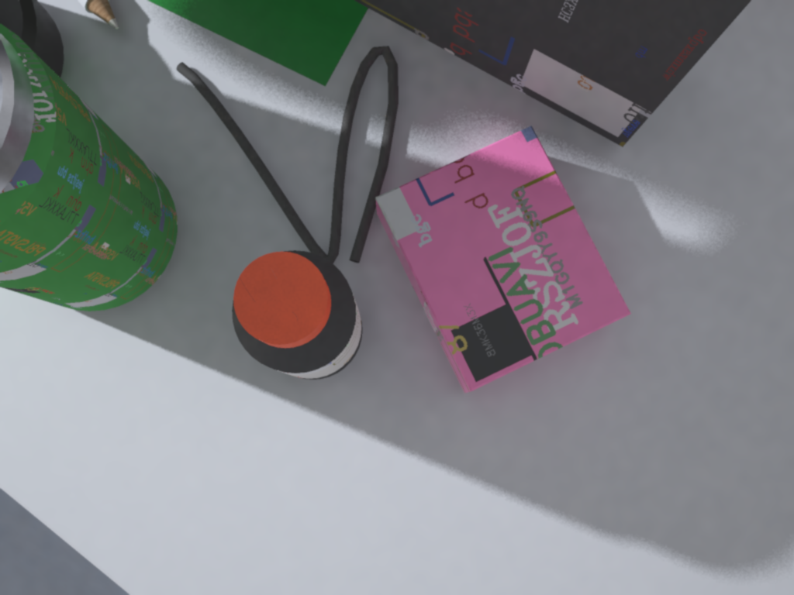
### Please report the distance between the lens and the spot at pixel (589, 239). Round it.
12 inches

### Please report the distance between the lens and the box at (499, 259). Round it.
12 inches

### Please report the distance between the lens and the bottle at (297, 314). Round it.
9 inches

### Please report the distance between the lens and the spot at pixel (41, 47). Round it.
13 inches

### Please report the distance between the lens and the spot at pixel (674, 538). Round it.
13 inches

